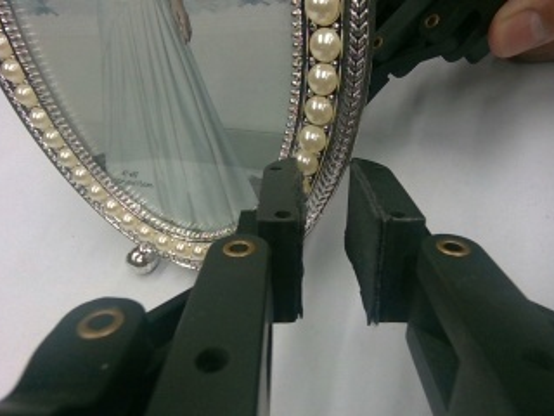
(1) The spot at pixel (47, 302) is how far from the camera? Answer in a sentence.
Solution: I'd estimate 168 mm.
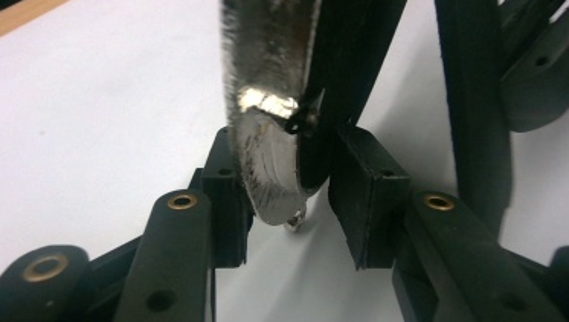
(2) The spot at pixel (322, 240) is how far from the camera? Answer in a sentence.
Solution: I'd estimate 145 mm.
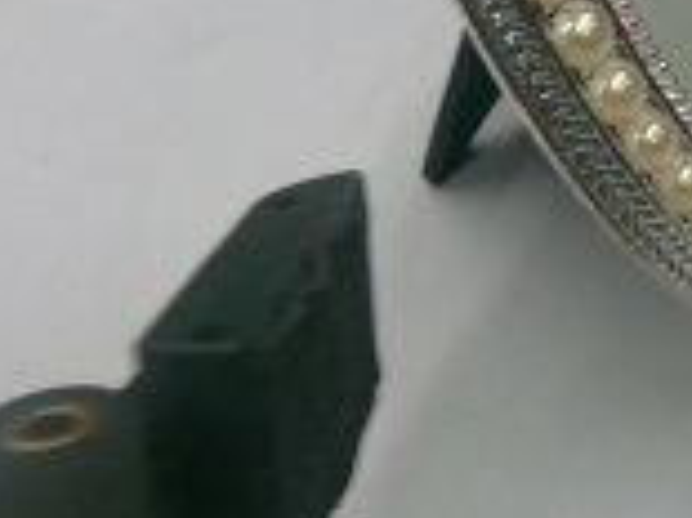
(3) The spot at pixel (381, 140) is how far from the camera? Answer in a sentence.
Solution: I'd estimate 243 mm.
